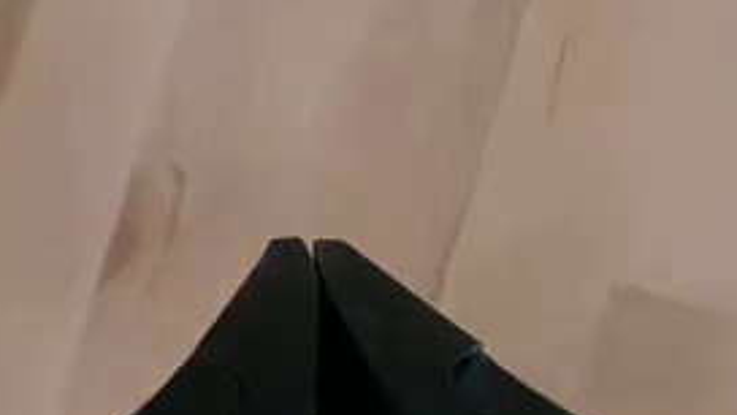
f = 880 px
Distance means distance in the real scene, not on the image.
Let me check the distance from the spot at pixel column 302, row 381 to the spot at pixel column 703, row 405.
About 9.2 inches, straight-line.

Along the viewing direction, how far away is the spot at pixel column 489, row 31?
The camera is 10.1 inches from the spot at pixel column 489, row 31.

At what distance from the camera does the spot at pixel column 543, row 183 appear?
Roughly 10.4 inches from the viewpoint.

